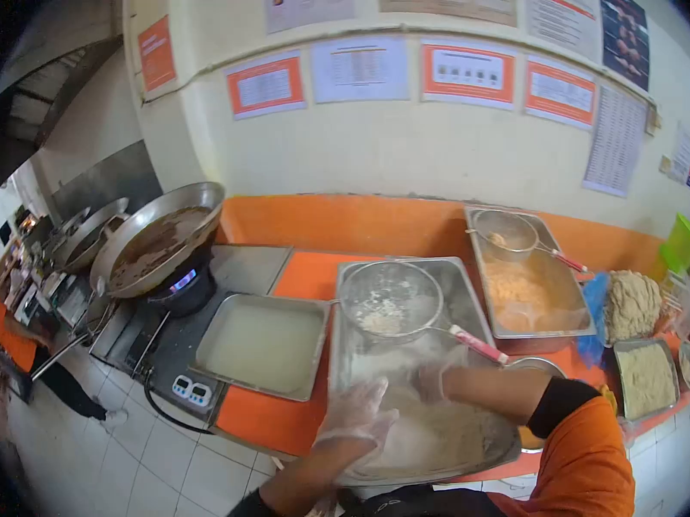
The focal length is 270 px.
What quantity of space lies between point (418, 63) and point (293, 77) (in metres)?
0.40

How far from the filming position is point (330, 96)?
2.440 ft

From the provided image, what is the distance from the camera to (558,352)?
1.666ft

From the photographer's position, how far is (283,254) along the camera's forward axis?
3.233 ft

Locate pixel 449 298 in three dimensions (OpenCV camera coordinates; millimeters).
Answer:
(292, 112, 697)

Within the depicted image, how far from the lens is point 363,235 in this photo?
3.690 feet

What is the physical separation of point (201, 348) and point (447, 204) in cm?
90.8

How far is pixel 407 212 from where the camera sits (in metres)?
0.98

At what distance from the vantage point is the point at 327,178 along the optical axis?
3.210ft

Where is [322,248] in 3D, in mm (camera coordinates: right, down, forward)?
(-107, -47, 1260)

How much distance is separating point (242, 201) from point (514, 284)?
1113mm

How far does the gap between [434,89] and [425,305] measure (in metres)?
0.65

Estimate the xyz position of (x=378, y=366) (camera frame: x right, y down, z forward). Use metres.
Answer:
(0.078, 0.260, 0.593)

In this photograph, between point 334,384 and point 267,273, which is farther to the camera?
point 267,273

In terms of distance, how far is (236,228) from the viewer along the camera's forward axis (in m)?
1.18

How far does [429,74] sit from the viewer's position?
2.019 feet

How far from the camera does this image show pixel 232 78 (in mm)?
732

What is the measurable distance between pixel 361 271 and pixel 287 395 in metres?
0.35

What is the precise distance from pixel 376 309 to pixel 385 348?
10.6 cm
